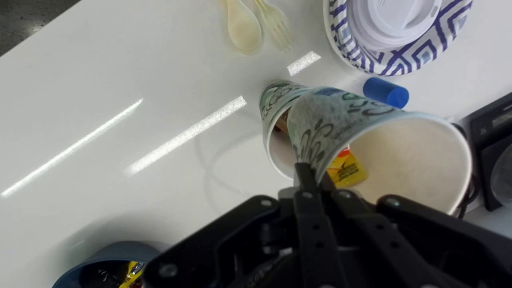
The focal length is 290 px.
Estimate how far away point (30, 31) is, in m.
1.047
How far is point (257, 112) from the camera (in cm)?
39.0
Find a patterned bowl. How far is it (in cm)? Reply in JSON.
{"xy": [395, 62], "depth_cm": 32.6}
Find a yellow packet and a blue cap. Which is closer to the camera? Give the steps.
Yellow packet: at (345, 171), depth ≈ 22.5 cm
Blue cap: at (383, 91), depth ≈ 35.7 cm
Comparison: 22.5 < 35.7
Answer: yellow packet
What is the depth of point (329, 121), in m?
0.167
